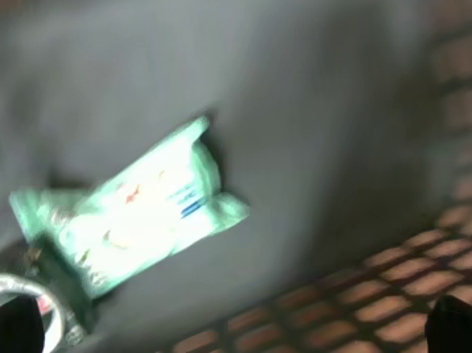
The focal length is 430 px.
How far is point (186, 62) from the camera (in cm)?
28.8
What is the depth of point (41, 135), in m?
0.270
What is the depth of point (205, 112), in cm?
29.1
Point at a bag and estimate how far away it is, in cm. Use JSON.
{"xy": [115, 227], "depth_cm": 25.9}
